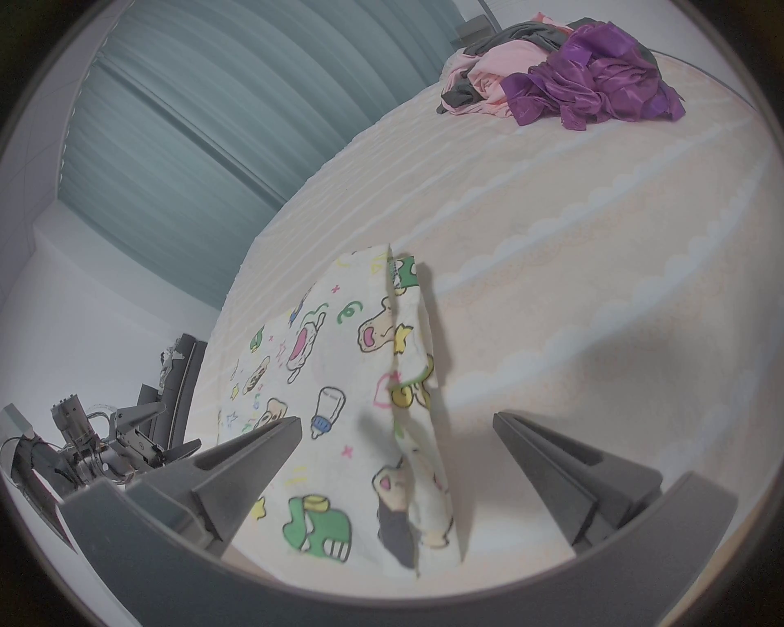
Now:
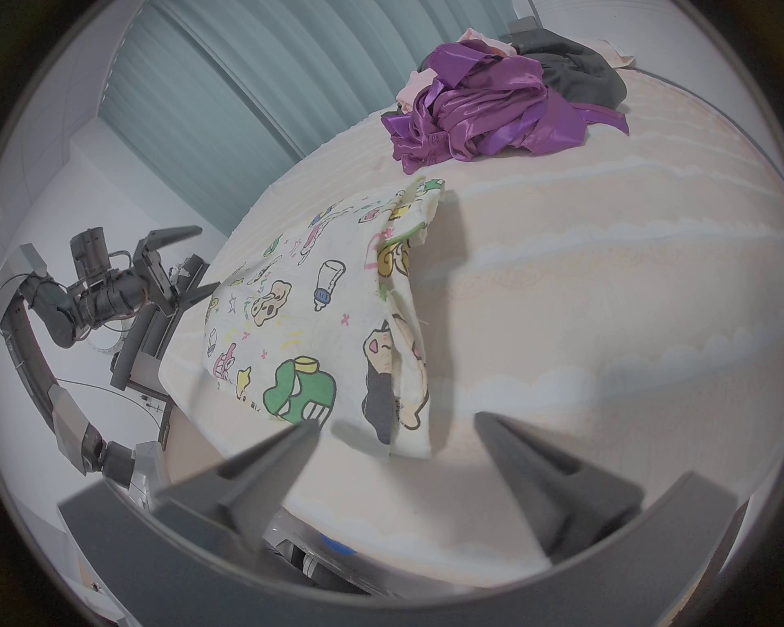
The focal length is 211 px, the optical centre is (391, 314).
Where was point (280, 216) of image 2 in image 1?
[329, 233]
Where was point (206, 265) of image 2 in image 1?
[199, 343]
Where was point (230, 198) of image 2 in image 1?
[211, 264]
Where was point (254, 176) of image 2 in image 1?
[234, 234]
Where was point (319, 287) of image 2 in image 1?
moved
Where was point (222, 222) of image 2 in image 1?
[205, 290]
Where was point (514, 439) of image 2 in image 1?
on the gripper
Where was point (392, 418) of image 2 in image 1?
moved
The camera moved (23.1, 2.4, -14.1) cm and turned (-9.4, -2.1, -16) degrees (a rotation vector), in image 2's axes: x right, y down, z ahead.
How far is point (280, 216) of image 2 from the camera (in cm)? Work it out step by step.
In image 1: (329, 233)
Lens distortion: too large to triangulate
Estimated depth ≈ 46.0 cm
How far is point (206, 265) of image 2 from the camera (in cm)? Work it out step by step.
In image 1: (199, 343)
Lens distortion: too large to triangulate
Estimated depth ≈ 190.0 cm
